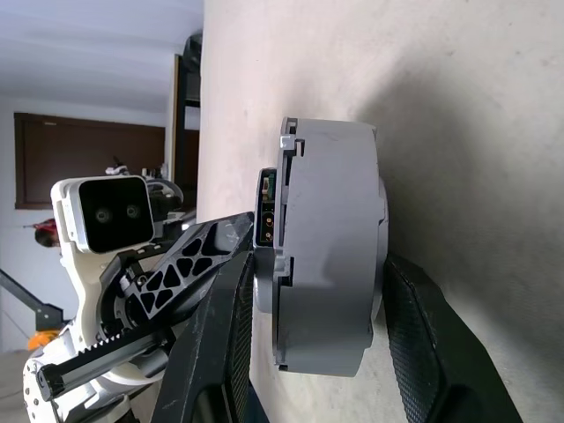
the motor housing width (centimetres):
4
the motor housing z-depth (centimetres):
8
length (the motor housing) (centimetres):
7
